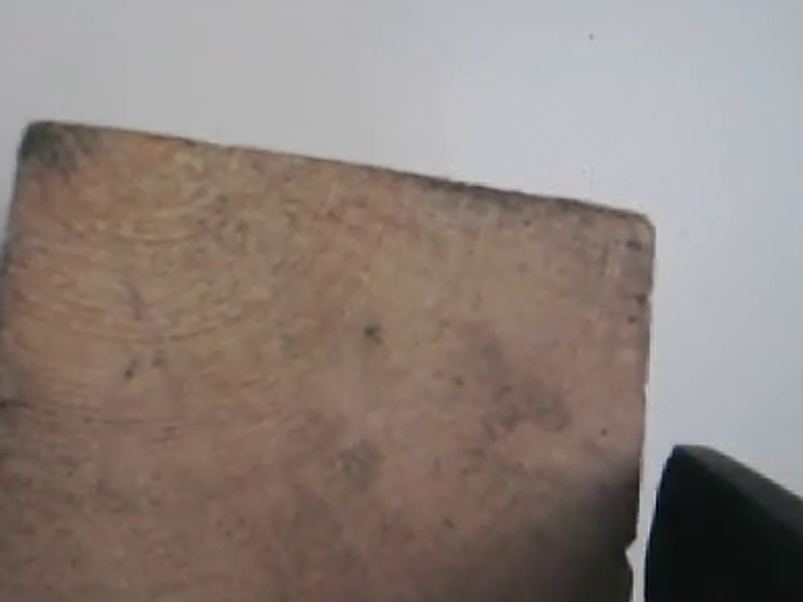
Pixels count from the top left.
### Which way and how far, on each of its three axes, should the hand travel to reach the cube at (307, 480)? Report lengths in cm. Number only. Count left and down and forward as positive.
[-0.2, -1.9, -1.1]

